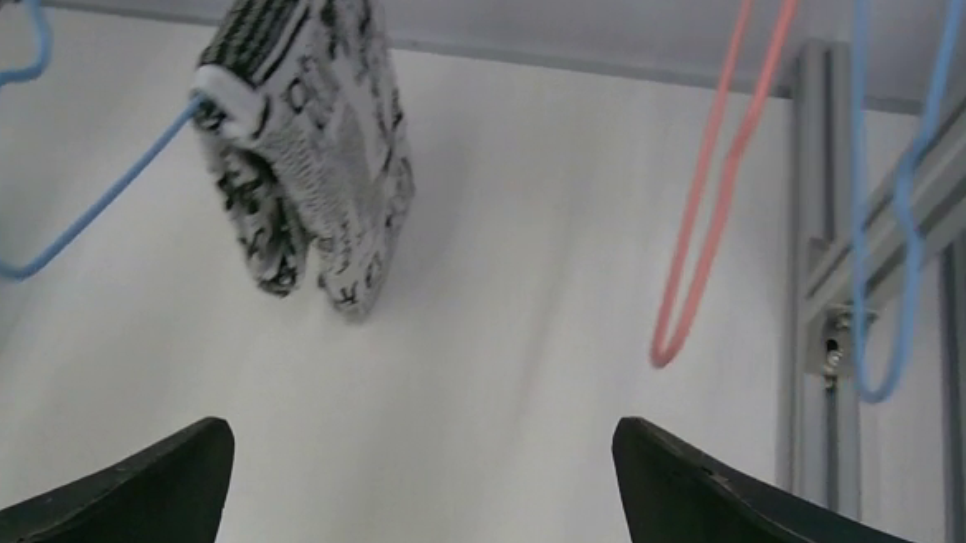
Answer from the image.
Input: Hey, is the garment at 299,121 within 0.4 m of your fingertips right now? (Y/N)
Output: Y
